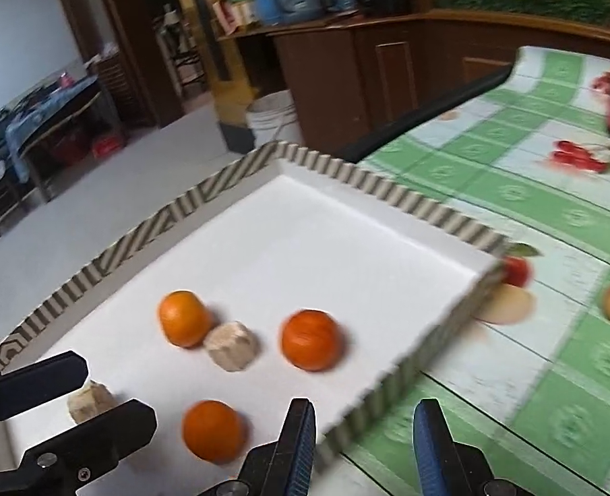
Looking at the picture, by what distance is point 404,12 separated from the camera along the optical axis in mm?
1220

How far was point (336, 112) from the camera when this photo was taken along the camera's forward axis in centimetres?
157.3

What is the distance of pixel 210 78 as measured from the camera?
221.7cm

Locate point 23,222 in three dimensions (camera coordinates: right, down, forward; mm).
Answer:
(-2437, -311, 3007)

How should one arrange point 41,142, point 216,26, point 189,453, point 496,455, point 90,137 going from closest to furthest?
point 496,455 < point 189,453 < point 216,26 < point 41,142 < point 90,137

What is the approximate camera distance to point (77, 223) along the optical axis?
8.208 ft

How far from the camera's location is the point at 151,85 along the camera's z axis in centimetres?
337.5

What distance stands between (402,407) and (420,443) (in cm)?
10.4

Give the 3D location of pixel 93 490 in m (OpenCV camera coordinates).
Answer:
(-0.130, 0.133, 0.190)

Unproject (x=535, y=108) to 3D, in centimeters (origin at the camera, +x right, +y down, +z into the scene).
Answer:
(26.5, -17.6, 42.2)

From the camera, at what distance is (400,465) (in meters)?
0.169

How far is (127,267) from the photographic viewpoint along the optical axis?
0.310m

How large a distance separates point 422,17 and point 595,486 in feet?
4.563

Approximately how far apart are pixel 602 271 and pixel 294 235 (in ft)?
0.721

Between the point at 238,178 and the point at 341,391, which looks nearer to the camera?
the point at 341,391

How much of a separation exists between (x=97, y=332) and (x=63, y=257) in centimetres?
234.0

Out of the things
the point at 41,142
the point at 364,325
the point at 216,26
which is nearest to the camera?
the point at 364,325

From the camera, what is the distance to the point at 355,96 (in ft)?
4.764

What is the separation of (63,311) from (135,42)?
11.956 ft

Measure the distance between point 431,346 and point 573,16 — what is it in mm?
1194

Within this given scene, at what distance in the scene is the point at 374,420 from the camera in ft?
0.611

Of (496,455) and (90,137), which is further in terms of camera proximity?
(90,137)

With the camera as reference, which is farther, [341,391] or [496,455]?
[341,391]
